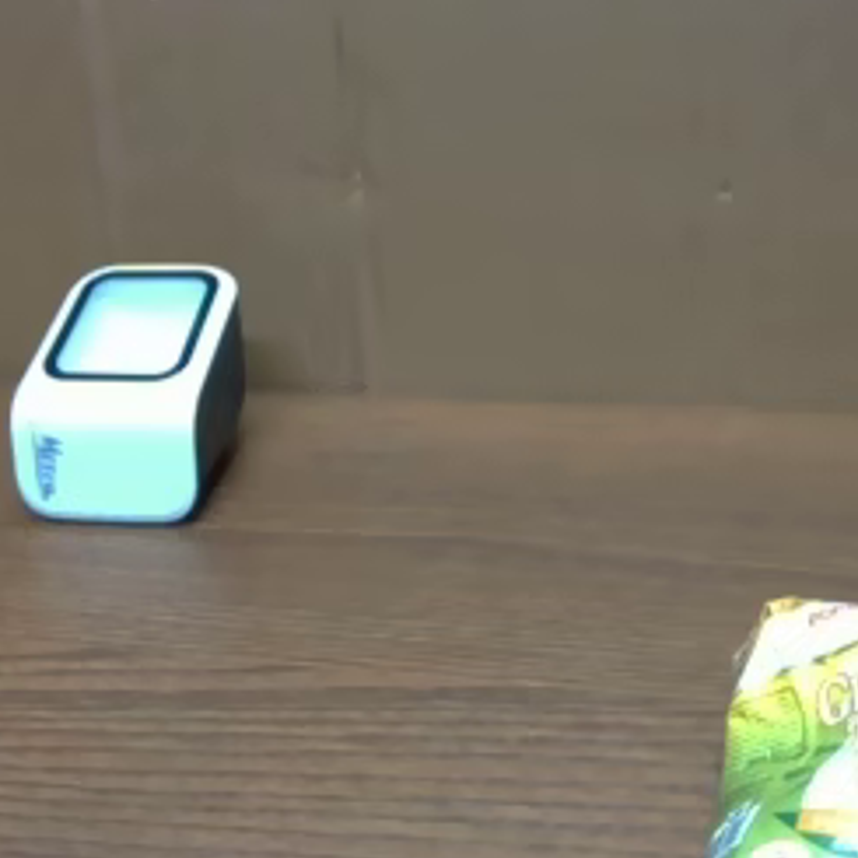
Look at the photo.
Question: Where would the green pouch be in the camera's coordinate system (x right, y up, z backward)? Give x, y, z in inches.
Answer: (4.2, -3.7, -10.7)

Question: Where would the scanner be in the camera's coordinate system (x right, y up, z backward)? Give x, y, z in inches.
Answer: (-4.9, 0.9, -20.3)

